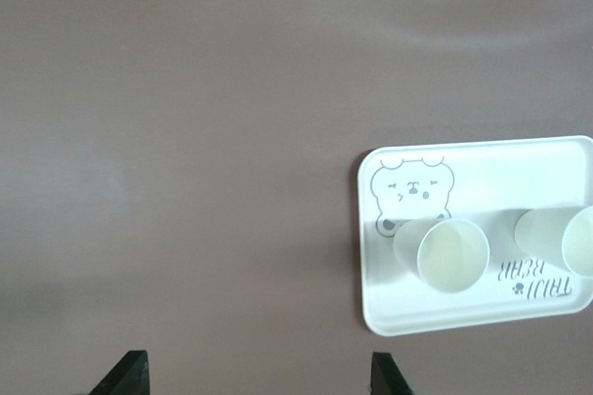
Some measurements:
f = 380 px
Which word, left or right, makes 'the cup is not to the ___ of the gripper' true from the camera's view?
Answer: left
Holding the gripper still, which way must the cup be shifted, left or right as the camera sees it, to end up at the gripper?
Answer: left
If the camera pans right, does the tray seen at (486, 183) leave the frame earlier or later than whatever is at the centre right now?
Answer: later
